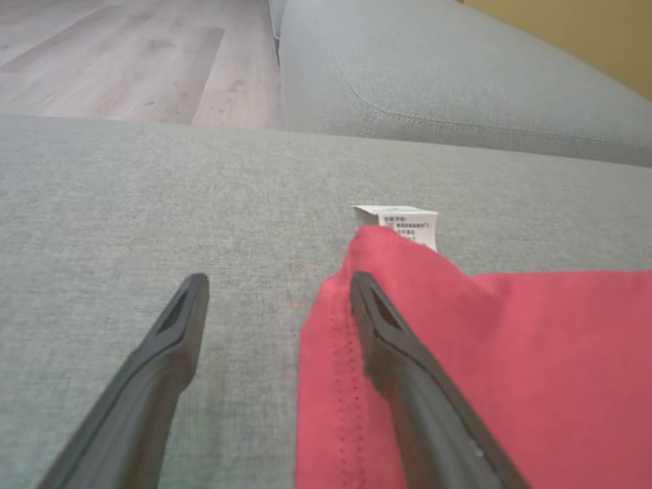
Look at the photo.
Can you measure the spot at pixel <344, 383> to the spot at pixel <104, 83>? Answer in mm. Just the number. 1393
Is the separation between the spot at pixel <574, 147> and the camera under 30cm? Nope
